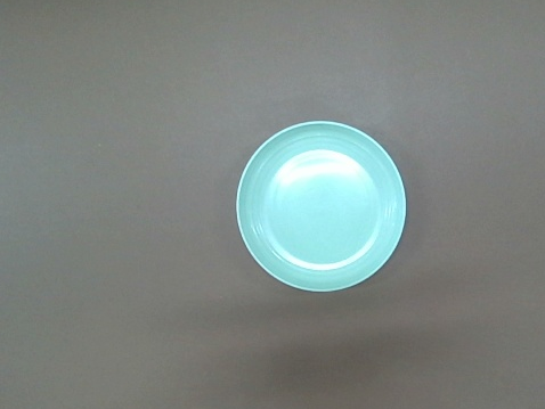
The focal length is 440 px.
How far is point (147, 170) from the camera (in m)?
0.53
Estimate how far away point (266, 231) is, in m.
0.53
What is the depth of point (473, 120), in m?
0.52
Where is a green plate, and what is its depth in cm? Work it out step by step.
Pixel: (322, 207)
Opposite edges: (321, 122), (321, 291)
Span in the image = 291 - 122 = 169 px
True span ≈ 19.7 cm
Distance from the camera = focal length · true span / span in the image = 440 · 19.7 / 169 = 51.3 cm
